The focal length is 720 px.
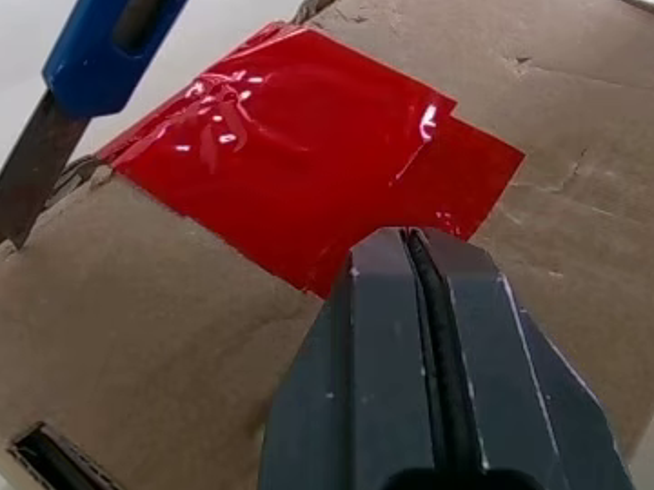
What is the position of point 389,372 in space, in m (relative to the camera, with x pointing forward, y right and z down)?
(0.063, 0.006, 0.011)

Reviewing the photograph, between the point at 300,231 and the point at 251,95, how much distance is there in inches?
1.27

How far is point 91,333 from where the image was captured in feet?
0.331

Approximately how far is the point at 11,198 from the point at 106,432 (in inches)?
1.48

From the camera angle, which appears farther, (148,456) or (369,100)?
(369,100)

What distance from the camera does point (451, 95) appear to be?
0.134m

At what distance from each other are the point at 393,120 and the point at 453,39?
30 mm

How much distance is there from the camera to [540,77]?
0.137 m

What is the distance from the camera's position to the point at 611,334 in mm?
103

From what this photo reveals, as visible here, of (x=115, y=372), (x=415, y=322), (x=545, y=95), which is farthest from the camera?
(x=545, y=95)

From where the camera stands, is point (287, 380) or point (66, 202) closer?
point (287, 380)

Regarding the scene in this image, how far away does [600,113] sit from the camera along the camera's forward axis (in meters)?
0.131

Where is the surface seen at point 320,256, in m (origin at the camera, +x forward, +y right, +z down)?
(0.109, -0.001, 0.002)

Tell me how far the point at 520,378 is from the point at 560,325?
0.141ft

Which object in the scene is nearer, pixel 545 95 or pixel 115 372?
pixel 115 372

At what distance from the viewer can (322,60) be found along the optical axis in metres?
0.138

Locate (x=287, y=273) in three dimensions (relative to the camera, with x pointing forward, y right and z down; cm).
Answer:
(10.8, -0.6, 0.4)

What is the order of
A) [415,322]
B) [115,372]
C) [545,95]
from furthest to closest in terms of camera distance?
[545,95]
[115,372]
[415,322]

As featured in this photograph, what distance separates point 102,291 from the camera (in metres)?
0.105

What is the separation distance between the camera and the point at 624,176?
121 mm

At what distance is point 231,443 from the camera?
0.293ft

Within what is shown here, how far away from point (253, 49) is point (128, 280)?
0.057m

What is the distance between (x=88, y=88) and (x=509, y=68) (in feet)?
0.269
